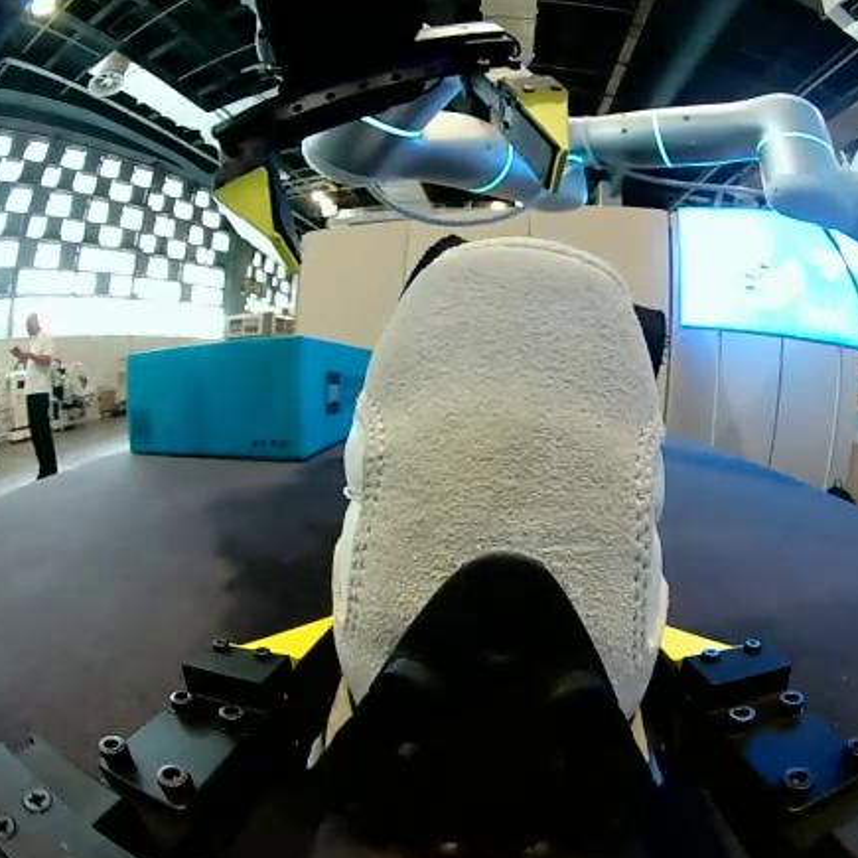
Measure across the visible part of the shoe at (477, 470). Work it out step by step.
Real span ≈ 6.5 cm
Edges: (345, 463), (662, 482)
Span in pixels = √((662 − 345)² + (482 − 463)²) = 318 px
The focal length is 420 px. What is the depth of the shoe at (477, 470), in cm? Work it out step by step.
Distance from the camera = focal length × real span ÷ span in pixels = 420 × 6.5 ÷ 318 = 8.6 cm
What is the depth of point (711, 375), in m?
2.04
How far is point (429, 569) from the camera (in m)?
0.07
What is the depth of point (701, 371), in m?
2.05
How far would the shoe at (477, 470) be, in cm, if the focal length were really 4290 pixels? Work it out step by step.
Distance from the camera = focal length × real span ÷ span in pixels = 4290 × 6.5 ÷ 318 = 87.7 cm
